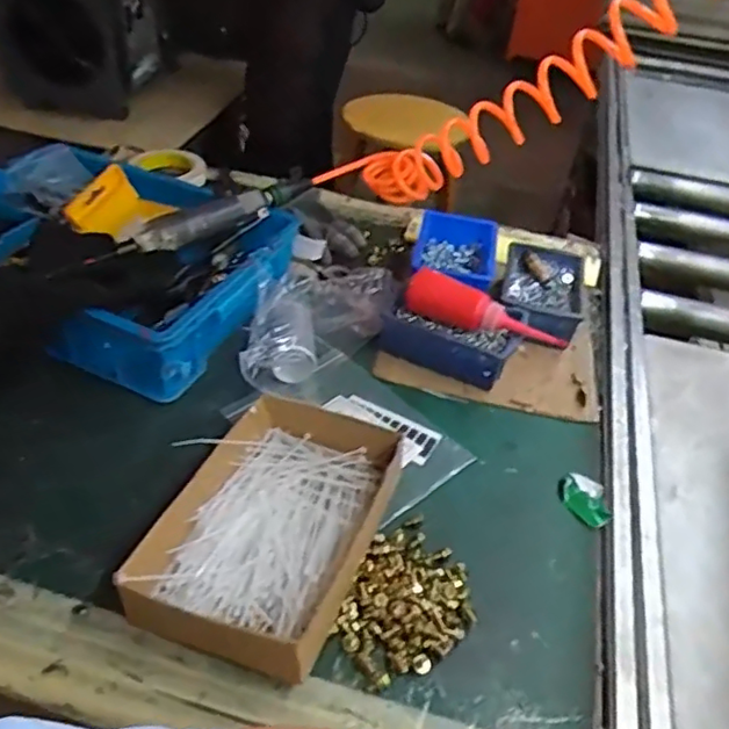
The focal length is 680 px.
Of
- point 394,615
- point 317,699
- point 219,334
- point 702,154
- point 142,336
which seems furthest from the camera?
point 702,154

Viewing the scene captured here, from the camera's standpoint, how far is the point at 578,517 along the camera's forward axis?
0.598m

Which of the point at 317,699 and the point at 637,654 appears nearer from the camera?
the point at 317,699

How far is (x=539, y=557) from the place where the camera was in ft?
1.846

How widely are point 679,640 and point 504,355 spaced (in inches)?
11.73

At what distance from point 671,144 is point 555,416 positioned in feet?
3.129

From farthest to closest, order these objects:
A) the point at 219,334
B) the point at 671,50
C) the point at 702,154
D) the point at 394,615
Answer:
1. the point at 671,50
2. the point at 702,154
3. the point at 219,334
4. the point at 394,615

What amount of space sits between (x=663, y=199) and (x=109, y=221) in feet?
3.325

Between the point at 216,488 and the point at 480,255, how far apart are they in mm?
510

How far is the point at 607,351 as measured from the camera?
80.1 cm

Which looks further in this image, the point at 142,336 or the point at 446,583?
the point at 142,336

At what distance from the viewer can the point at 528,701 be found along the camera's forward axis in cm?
46.7

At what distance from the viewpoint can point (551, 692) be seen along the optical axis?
47.3cm

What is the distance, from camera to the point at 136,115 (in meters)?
1.696

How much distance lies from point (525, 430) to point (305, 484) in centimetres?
23.8

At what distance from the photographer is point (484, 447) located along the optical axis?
65.3 centimetres

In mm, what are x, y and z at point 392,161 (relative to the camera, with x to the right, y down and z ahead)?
(36, -254, 849)

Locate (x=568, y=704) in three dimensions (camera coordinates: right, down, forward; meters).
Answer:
(0.140, 0.234, 0.467)

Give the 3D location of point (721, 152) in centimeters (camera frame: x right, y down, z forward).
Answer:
(72.6, -43.1, 137.8)

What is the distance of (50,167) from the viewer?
2.741ft

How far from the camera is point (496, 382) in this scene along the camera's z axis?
0.721 metres

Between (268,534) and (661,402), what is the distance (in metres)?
0.481

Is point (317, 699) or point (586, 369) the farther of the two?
point (586, 369)
